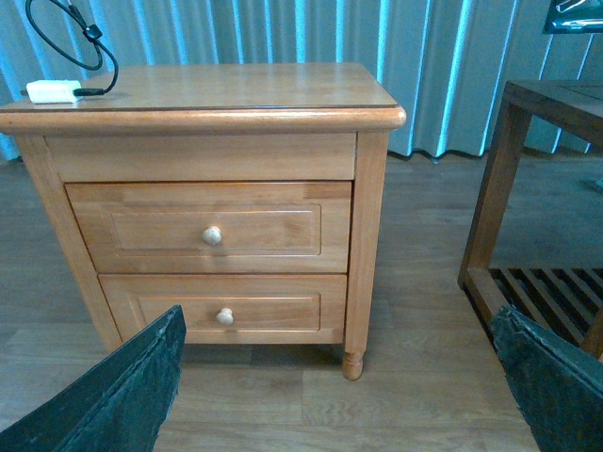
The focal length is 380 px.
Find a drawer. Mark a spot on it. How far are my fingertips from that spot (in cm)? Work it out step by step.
Where the fingertips would meet: pixel (331, 314), depth: about 10.0 cm
Drawer: pixel (141, 228), depth: about 50.8 cm
Ahead = object depth - fingertip depth = 50.8 - 10.0 = 40.8 cm
Right of the fingertips: about -22.6 cm
Down from the fingertips: about -2.5 cm
Straight-line distance = sqrt(ahead^2 + right^2 + down^2) = sqrt(40.8^2 + (-22.6)^2 + (-2.5)^2) = 46.7 cm
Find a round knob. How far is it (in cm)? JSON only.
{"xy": [224, 317], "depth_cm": 57.1}
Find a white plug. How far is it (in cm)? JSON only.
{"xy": [44, 91], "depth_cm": 44.3}
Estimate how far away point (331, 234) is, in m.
0.510
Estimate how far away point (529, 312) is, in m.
0.731
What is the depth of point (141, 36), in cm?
135.2
